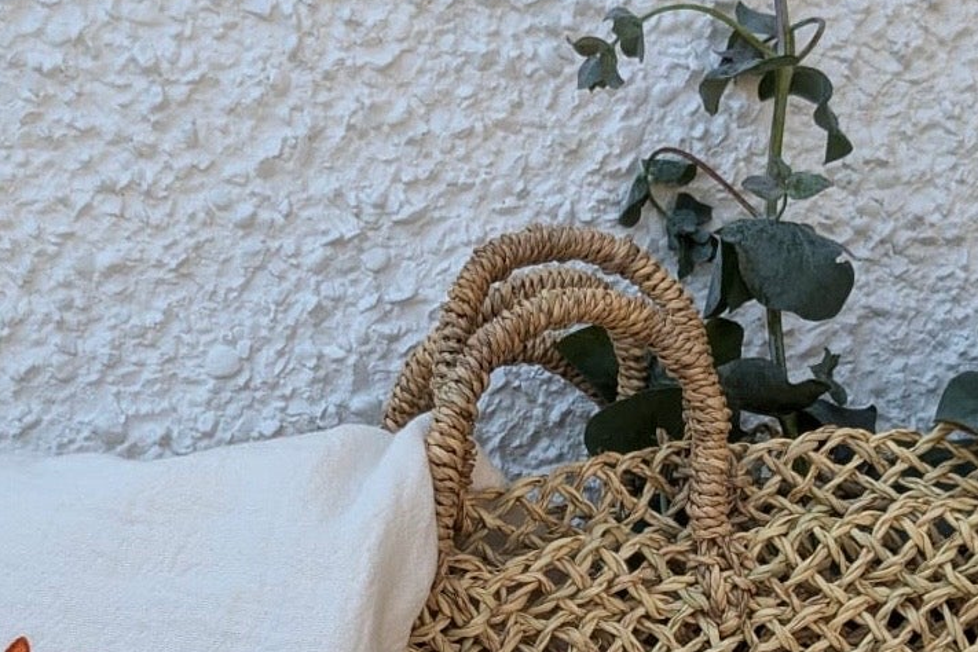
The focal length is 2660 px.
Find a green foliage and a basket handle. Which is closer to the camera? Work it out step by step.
Green foliage: pixel (775, 88), depth ~ 91.4 cm
Basket handle: pixel (630, 330), depth ~ 82.5 cm
Comparison: 82.5 < 91.4
Answer: basket handle
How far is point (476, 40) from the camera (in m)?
0.929
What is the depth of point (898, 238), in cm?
95.5
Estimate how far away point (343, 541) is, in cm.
76.4
